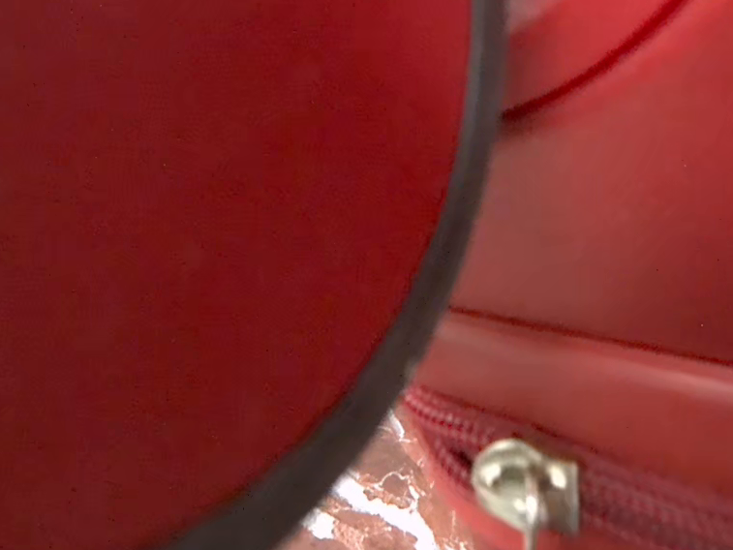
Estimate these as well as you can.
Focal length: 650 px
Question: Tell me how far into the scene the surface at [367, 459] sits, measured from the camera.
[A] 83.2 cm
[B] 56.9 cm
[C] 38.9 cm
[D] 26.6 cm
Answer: [D] 26.6 cm

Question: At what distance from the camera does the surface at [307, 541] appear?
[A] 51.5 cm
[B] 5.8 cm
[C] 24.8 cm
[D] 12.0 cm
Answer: [C] 24.8 cm

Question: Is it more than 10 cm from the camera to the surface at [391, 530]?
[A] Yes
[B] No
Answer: [A] Yes

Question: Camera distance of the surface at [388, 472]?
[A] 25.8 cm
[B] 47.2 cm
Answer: [A] 25.8 cm

